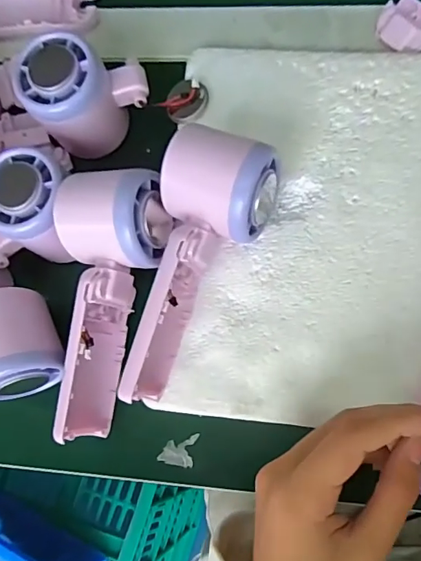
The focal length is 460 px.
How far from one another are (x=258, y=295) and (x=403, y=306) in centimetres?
9.1

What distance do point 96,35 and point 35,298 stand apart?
0.201m

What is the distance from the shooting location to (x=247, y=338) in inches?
11.60

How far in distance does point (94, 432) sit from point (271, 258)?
0.160 meters

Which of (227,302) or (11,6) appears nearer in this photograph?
(227,302)

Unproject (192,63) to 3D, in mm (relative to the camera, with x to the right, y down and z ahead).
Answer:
(-9, -144, 359)

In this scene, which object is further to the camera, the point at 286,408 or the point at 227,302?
the point at 227,302

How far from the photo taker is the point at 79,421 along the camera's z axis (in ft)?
0.928

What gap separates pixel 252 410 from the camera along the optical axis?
28.3cm

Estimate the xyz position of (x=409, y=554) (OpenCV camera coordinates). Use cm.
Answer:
(16.5, 22.7, 33.3)

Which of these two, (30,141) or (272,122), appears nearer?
(272,122)

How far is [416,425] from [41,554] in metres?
0.533

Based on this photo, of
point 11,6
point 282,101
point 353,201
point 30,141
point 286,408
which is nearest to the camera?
point 286,408

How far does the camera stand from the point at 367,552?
0.191m

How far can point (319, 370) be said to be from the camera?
0.276 metres

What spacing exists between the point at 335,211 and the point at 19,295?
20.5 centimetres

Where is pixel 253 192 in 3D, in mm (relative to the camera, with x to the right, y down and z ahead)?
(25, -46, 268)

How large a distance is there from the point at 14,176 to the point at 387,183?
0.749 feet

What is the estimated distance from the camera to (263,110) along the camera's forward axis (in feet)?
1.101

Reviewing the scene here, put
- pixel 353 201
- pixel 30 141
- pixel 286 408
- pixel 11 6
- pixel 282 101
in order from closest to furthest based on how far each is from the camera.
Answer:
pixel 286 408 → pixel 353 201 → pixel 282 101 → pixel 30 141 → pixel 11 6

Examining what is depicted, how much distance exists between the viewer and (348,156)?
314mm

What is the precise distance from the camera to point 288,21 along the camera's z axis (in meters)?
0.366

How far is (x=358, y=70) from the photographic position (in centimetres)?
32.9
